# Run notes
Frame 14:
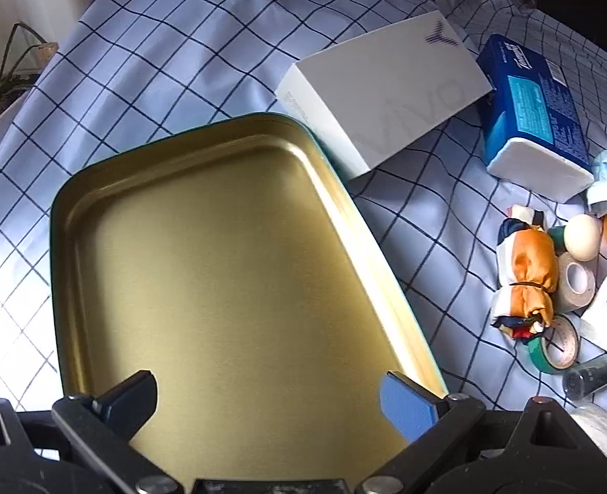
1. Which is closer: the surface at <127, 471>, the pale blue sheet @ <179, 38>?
The surface at <127, 471>
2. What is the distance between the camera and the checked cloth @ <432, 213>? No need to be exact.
29 cm
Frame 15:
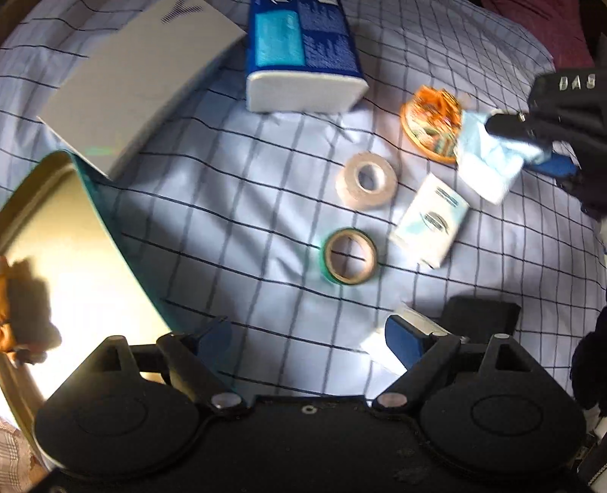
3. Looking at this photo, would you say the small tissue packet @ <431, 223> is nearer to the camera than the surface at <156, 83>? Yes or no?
No
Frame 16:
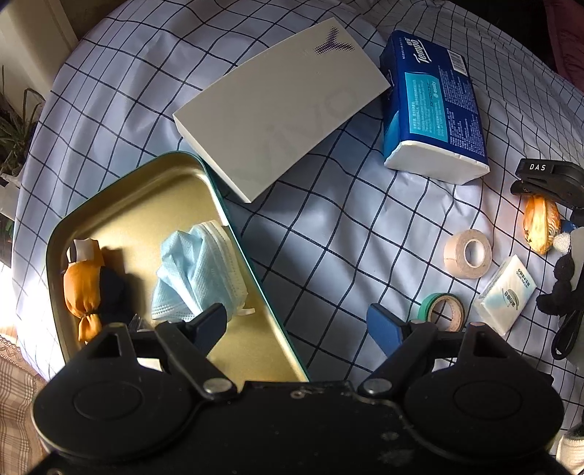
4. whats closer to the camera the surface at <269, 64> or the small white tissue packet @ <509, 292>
The surface at <269, 64>
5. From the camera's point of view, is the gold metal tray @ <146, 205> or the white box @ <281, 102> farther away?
The gold metal tray
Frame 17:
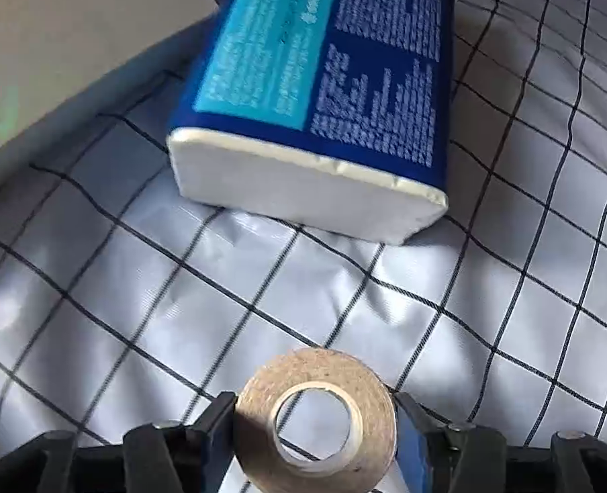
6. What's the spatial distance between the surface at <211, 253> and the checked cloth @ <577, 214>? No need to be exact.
18 cm
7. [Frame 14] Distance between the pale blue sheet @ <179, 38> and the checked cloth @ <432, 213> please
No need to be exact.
27 cm
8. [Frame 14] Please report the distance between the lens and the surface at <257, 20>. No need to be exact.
31 cm
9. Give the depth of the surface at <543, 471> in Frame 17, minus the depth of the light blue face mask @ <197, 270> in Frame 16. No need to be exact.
-10 cm
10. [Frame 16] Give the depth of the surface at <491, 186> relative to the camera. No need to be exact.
26 cm
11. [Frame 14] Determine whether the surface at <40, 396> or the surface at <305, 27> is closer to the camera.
The surface at <40, 396>
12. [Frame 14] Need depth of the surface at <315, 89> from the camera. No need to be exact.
25 cm
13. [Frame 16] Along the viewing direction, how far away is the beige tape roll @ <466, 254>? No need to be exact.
23 cm
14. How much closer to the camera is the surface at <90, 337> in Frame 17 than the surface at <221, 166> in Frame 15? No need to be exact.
4 cm
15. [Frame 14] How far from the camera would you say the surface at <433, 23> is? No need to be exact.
30 cm
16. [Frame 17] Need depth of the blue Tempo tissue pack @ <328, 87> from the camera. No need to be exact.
17 cm
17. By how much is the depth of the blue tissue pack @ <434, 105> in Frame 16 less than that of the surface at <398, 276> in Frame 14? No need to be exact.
8 cm
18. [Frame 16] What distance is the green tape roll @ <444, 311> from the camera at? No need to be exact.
24 cm
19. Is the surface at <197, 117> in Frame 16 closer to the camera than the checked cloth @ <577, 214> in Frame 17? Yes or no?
Yes
